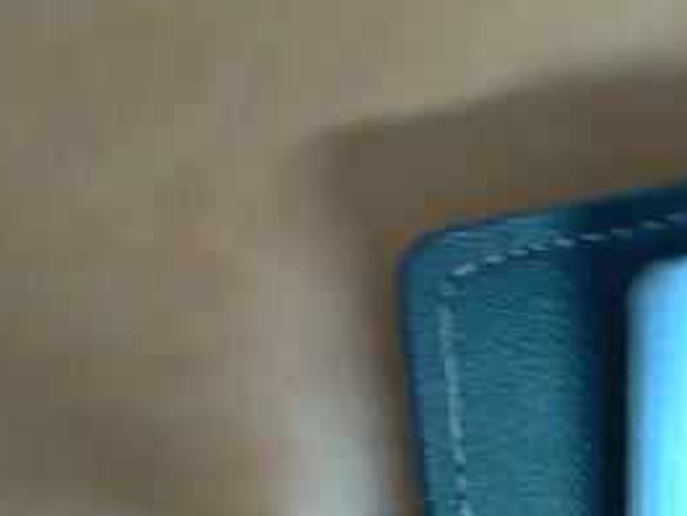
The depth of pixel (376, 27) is 9.8 centimetres.
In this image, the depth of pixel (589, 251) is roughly 10.0 centimetres.
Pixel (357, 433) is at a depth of 10.8 centimetres.
